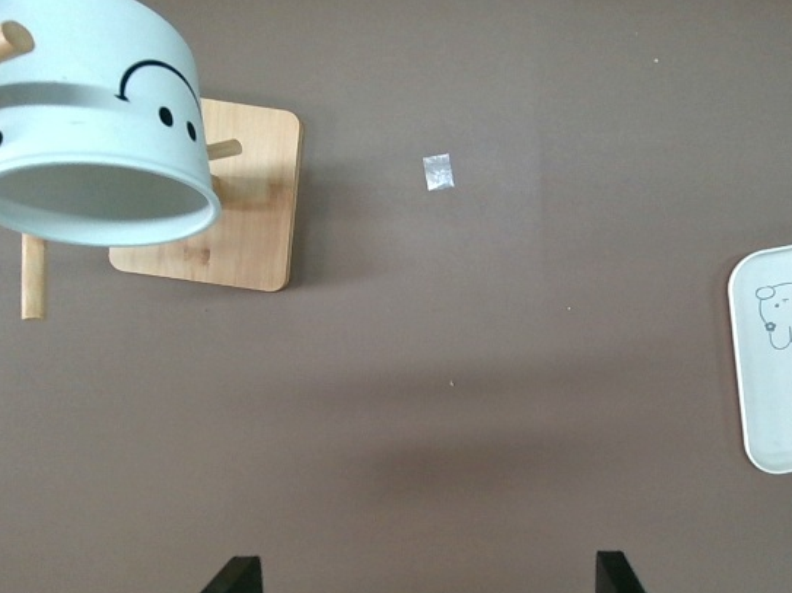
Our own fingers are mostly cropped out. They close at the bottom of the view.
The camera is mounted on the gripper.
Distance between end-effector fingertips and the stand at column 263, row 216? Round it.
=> Approximately 17 inches
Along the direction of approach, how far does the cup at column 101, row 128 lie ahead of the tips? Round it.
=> Approximately 3 inches
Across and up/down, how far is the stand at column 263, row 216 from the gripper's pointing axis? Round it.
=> Left 7 inches and up 6 inches
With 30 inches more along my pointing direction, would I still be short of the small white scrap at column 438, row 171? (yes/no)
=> No
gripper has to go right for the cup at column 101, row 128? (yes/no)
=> No
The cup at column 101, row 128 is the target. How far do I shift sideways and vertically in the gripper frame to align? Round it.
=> Left 5 inches and up 6 inches
